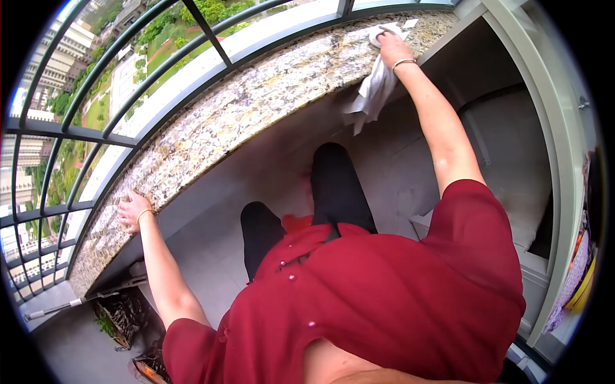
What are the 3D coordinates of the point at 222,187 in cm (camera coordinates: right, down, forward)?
(-41.9, -5.5, 101.2)

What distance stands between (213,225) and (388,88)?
1.06 metres

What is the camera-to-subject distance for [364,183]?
1115 mm

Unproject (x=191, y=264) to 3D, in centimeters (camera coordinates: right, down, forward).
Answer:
(-69.7, 42.7, 107.9)

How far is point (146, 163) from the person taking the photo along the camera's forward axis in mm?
384

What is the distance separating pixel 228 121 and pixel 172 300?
0.36 meters

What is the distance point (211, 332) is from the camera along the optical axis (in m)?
0.20

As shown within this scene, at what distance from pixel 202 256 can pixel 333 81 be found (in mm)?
1160

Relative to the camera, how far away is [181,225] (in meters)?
1.01

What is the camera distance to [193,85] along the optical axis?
13.26 inches

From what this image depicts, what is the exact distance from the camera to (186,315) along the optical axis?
23.6 centimetres

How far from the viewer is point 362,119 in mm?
553

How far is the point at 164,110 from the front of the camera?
0.34 m

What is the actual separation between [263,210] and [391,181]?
2.463ft

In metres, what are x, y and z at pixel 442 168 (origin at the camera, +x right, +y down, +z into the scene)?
(0.227, -0.046, 0.253)

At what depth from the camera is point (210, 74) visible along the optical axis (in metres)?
0.33

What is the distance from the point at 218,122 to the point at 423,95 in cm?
41.4
